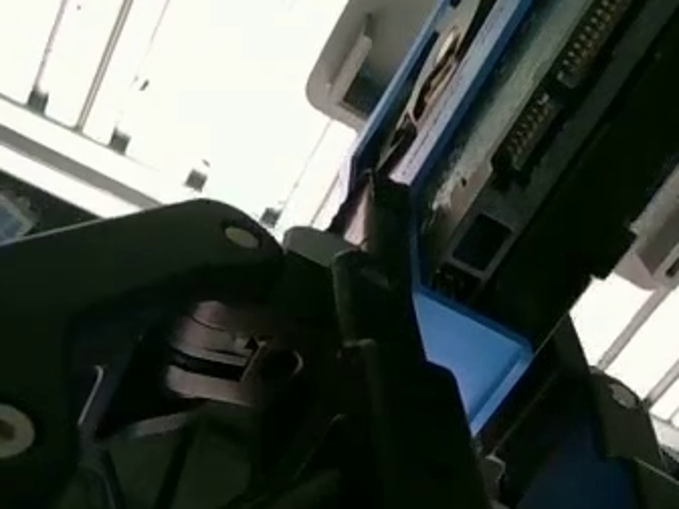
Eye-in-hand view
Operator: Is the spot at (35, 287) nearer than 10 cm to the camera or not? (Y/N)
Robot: Y
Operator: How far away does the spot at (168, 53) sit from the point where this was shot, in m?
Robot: Roughly 0.378 m from the viewpoint.
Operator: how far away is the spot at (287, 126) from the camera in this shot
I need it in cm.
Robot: The depth is 39.0 cm.
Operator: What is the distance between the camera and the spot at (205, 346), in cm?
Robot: Close to 10.7 cm.
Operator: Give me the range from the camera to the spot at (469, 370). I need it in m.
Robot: 0.120 m, roughly.
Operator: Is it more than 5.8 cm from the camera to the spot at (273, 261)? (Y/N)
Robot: Y
